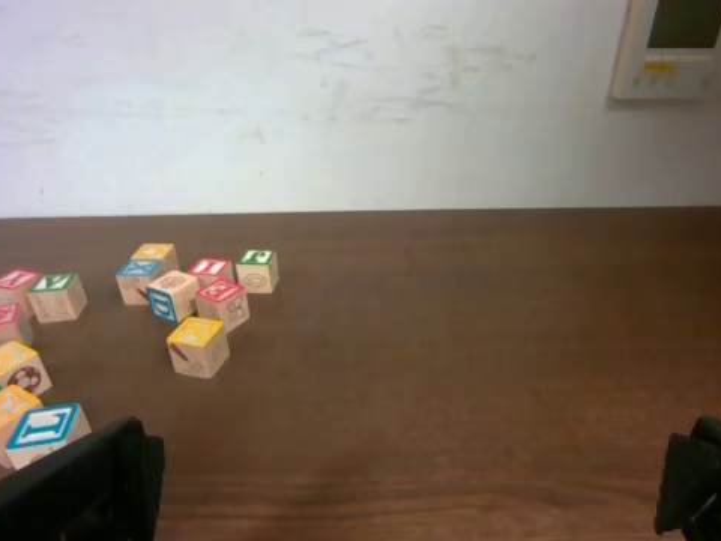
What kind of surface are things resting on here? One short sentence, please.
They are resting on a dark brown wooden surface.
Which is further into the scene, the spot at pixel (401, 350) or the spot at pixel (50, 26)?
the spot at pixel (50, 26)
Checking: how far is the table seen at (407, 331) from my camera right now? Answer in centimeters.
approx. 40.9 cm
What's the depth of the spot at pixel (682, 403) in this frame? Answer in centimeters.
approx. 33.1 cm
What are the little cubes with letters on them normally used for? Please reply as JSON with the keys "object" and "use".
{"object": "alphabet blocks", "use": "children's play, such as stacking and learning letters"}
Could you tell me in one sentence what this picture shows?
Colourful wooden alphabet blocks are scattered on the left side of a dark brown wooden surface in front of a pale wall, with black gripper fingers at the lower edges.
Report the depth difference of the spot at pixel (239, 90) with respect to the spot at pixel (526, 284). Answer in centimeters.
approx. 8.4 cm
